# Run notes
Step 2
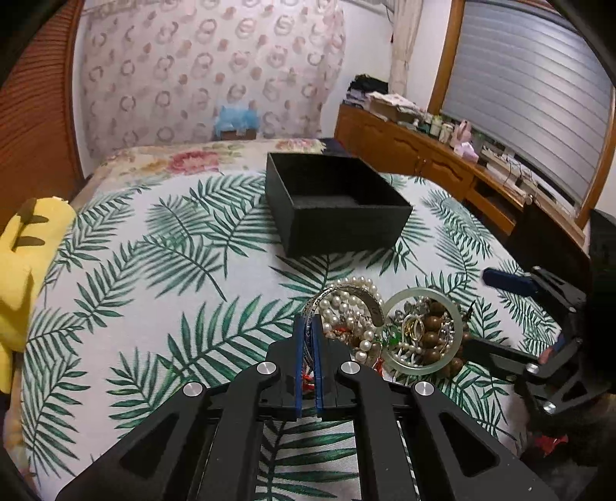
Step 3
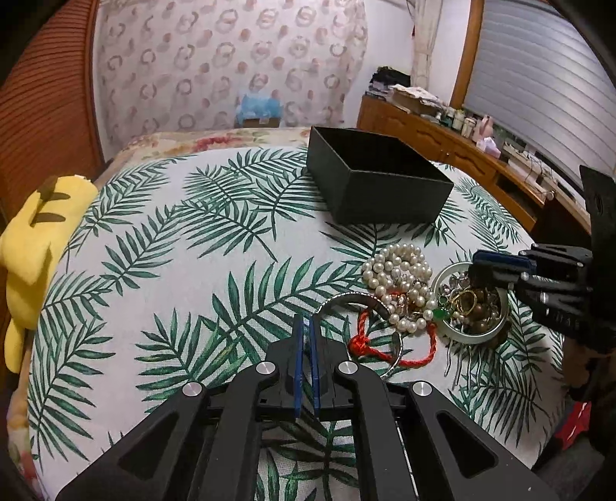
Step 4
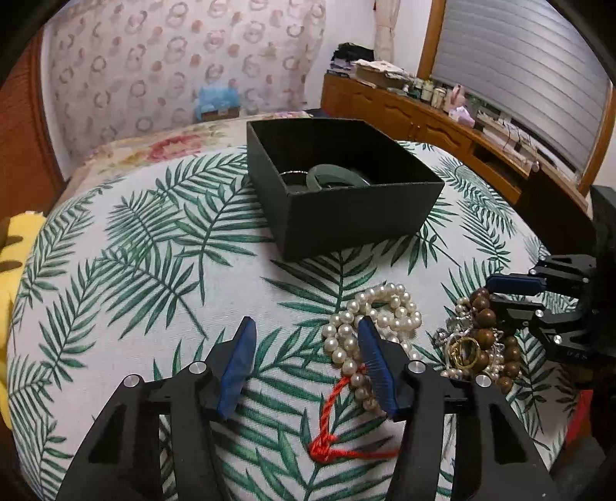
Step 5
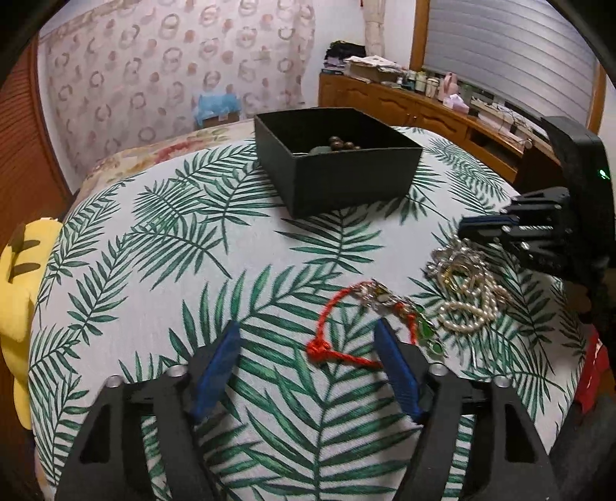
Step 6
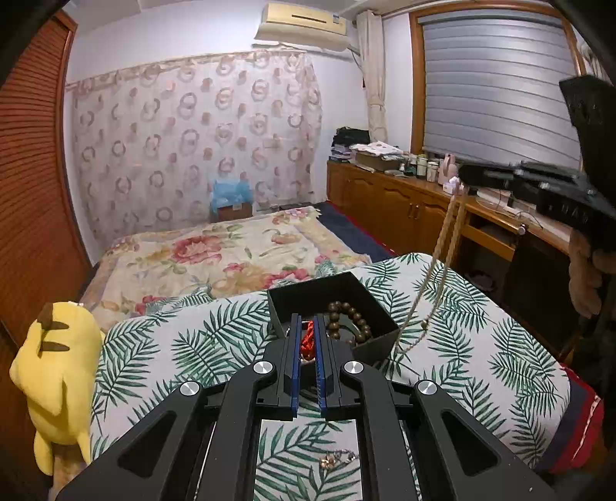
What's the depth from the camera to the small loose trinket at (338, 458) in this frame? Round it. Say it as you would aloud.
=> Seventeen centimetres.
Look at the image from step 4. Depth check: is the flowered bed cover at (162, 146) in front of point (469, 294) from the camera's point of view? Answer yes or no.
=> No.
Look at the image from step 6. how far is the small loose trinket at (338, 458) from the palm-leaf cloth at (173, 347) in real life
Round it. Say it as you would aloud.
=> Twenty-six centimetres.
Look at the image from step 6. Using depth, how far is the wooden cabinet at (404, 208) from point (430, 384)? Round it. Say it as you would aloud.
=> One hundred sixty-six centimetres.
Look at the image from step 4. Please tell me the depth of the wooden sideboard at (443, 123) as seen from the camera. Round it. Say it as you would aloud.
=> One hundred two centimetres.
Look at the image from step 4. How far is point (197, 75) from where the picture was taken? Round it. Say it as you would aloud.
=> One hundred twenty-seven centimetres.
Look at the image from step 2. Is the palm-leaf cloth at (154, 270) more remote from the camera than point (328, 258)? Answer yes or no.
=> No.
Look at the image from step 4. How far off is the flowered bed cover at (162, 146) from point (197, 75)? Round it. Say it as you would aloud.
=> One hundred two centimetres.
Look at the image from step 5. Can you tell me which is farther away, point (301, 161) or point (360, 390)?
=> Point (301, 161).
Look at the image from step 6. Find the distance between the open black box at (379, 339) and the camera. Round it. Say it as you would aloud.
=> Twenty-four centimetres.
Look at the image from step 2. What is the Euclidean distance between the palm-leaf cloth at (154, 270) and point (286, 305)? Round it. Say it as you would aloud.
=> Thirteen centimetres.
